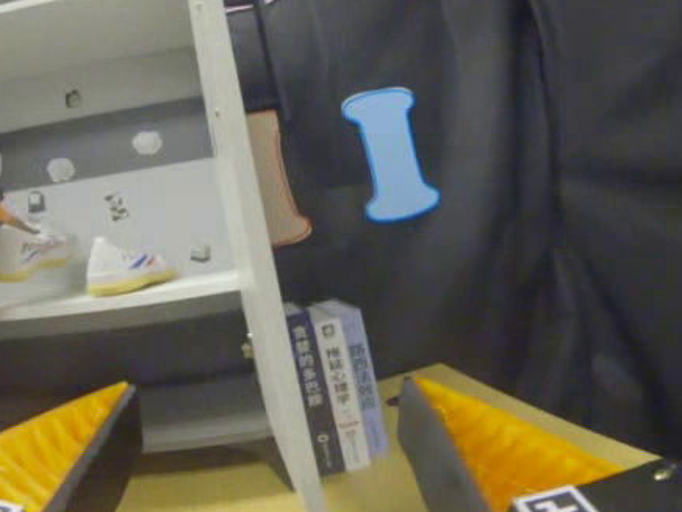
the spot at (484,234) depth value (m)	1.10
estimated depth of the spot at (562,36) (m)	1.02
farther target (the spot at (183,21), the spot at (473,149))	spot at (473,149)
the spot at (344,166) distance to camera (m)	1.07
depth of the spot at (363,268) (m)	1.09
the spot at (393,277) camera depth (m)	1.10
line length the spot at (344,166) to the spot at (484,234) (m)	0.36
